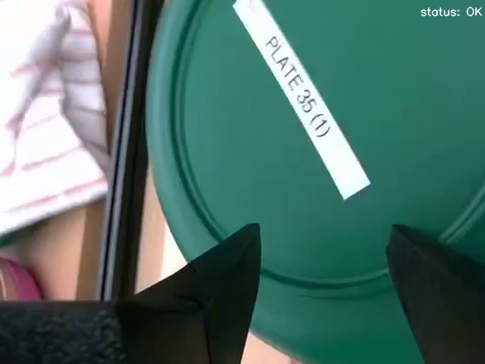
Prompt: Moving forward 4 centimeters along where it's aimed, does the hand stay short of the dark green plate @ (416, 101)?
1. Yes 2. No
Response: 2

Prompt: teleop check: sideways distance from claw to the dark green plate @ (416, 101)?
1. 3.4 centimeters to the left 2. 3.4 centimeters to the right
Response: 2

